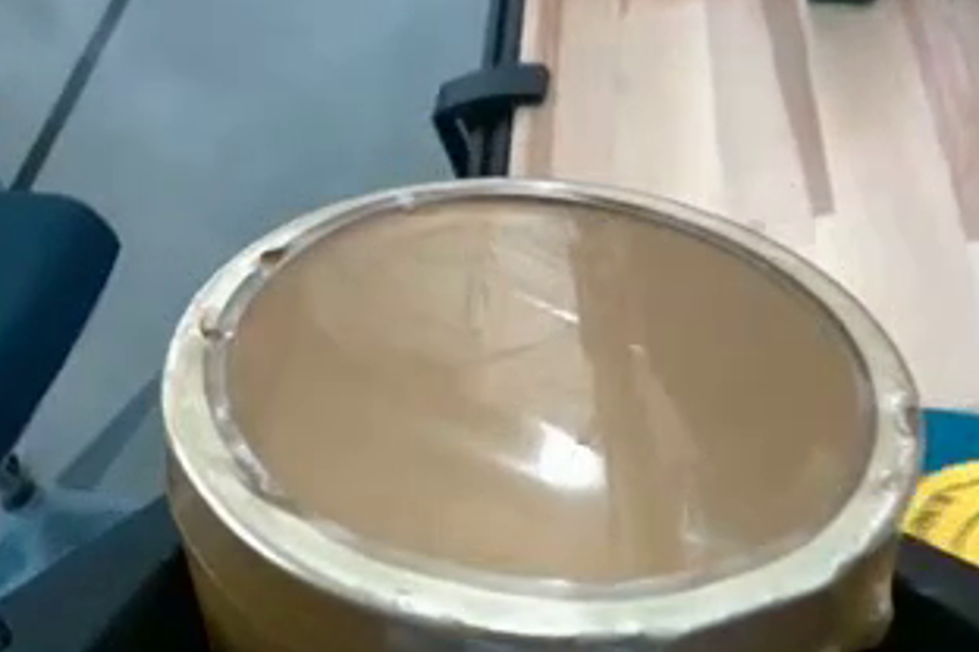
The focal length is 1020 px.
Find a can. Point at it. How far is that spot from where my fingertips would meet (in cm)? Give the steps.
Where the fingertips would meet: at (514, 536), depth ~ 10.9 cm
Can: at (531, 531), depth ~ 7.2 cm
Ahead = object depth - fingertip depth = 7.2 - 10.9 = -3.7 cm
Right of the fingertips ~ -0.2 cm
Down from the fingertips ~ -0.7 cm
Distance = sqrt(ahead**2 + right**2 + down**2) = sqrt((-3.7)**2 + (-0.2)**2 + (-0.7)**2) = 3.8 cm
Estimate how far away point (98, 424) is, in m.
1.772
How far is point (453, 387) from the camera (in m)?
0.084
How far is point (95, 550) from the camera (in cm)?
8.8
